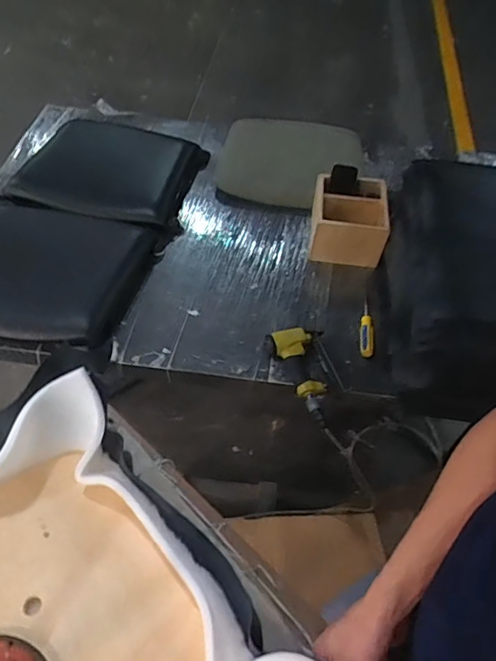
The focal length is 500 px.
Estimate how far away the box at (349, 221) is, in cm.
145.1
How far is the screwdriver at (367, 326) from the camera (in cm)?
128.6
